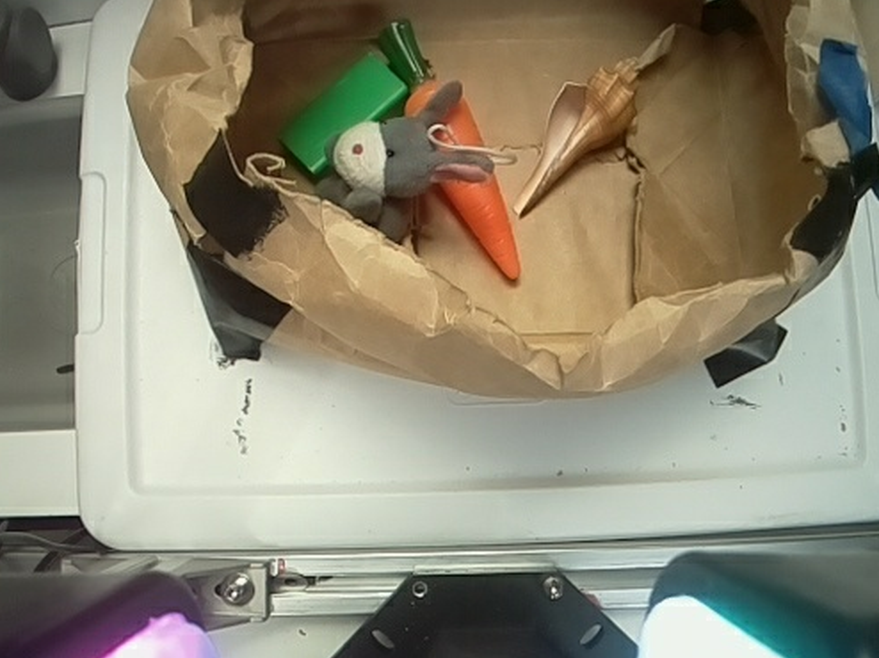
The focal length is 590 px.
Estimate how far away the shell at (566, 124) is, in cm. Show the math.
Actual span ≈ 2.9 cm
Opposite edges: (551, 106), (590, 153)
Span in the image = √((590 − 551)² + (153 − 106)²) = 61 px
Depth = focal length × actual span / span in the image = 590 × 2.9 / 61 = 28.0 cm
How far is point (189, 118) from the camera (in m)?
0.175
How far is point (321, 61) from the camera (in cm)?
29.4
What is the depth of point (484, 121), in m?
0.291
